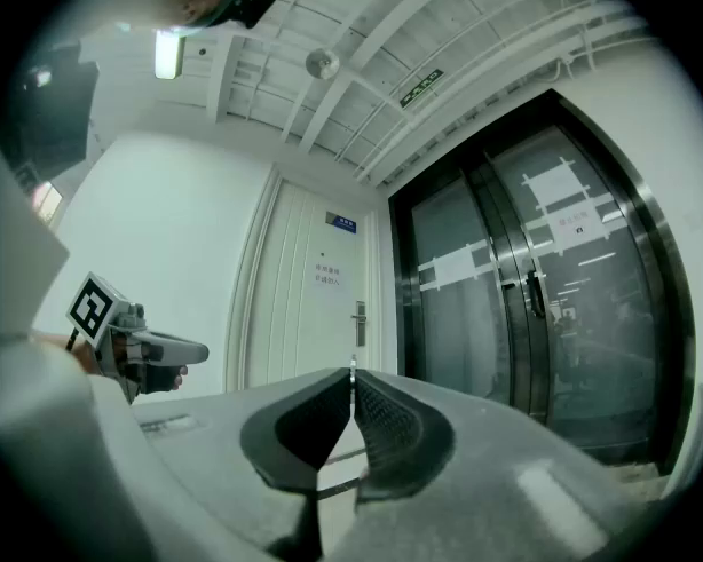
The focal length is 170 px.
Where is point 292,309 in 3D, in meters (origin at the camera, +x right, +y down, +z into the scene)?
(-0.358, 0.174, 1.008)

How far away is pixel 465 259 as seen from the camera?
108.2 centimetres

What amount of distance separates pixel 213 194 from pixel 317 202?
0.738 meters

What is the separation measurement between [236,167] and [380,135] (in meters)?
1.213

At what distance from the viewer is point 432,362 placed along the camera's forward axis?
1.165 meters

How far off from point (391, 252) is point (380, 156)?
2.843 ft

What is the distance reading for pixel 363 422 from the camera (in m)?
0.091

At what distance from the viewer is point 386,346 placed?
128.3 centimetres

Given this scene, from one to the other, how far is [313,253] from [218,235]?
60.1cm

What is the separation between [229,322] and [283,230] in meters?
0.650

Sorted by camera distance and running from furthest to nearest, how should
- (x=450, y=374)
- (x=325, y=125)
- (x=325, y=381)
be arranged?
(x=325, y=125), (x=450, y=374), (x=325, y=381)

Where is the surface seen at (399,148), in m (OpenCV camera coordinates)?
(0.416, -1.180, 1.271)

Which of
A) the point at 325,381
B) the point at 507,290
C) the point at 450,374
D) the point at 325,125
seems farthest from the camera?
the point at 325,125

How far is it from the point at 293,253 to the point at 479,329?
1.296 m

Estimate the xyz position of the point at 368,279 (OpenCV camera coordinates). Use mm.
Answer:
(132, -9, 1353)

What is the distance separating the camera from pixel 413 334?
1355 mm

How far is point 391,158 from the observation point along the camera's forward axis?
1379 mm

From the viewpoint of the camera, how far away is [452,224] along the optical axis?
1.199 meters

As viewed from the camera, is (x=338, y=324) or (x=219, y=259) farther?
(x=338, y=324)

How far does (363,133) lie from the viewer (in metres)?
1.251

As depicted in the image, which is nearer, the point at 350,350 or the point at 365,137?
the point at 350,350

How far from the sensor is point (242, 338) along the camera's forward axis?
0.796 m
